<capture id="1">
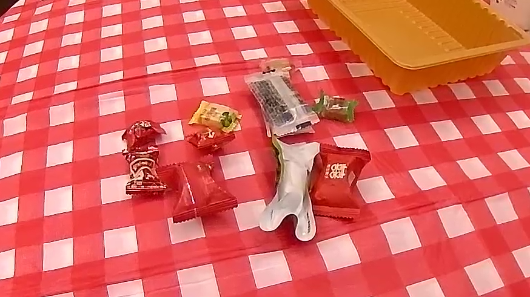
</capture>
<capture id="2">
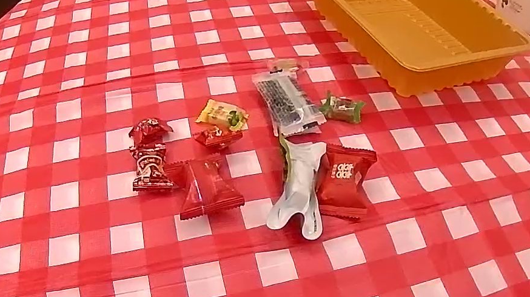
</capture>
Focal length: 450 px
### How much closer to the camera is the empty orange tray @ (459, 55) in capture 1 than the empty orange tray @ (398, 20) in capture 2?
16.6 centimetres

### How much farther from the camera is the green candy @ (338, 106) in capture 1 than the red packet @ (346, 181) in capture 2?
7.2 centimetres

